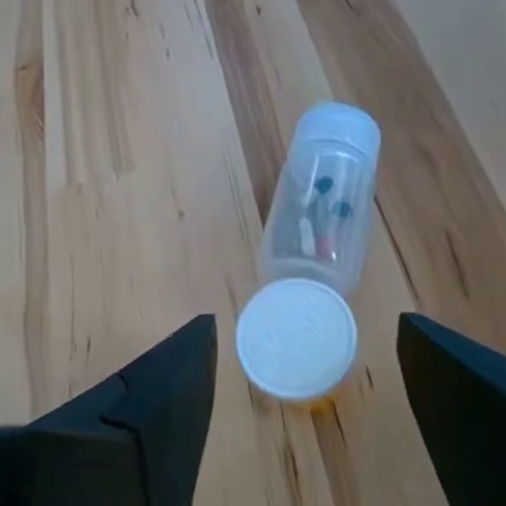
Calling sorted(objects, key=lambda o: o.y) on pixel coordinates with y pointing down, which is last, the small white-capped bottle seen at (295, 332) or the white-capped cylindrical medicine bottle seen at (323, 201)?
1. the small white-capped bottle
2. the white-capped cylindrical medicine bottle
1
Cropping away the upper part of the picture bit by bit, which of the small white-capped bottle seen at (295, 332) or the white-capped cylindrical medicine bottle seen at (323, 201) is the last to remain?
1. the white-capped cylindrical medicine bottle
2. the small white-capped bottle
2
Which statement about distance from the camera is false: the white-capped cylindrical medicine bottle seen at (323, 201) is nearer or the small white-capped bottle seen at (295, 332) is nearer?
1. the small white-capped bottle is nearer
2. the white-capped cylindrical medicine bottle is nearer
2
